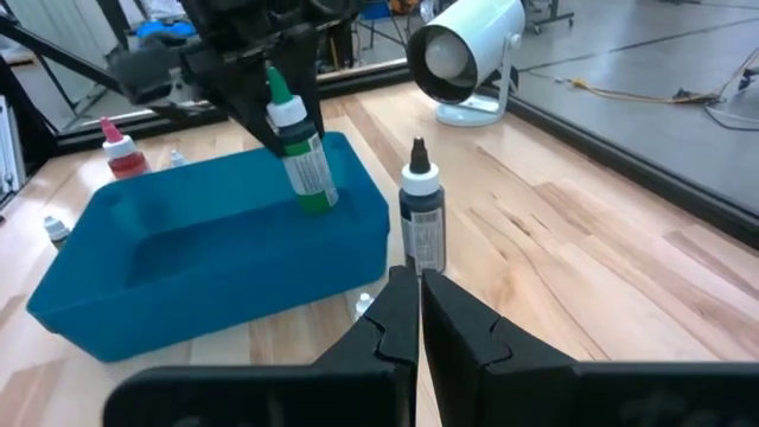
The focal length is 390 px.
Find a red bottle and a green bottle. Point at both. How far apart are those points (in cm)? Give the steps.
Red bottle: pixel (127, 164), depth: about 40.6 cm
Green bottle: pixel (304, 159), depth: about 30.4 cm
Difference across the image: about 20.9 cm
Depth difference = 40.6 - 30.4 = 10.2 cm
Distance = sqrt(difference across the image^2 + depth difference^2) = sqrt(20.9^2 + 10.2^2) = 23.3 cm
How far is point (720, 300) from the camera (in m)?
0.275
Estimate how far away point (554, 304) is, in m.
0.289
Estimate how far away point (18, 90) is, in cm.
59.5
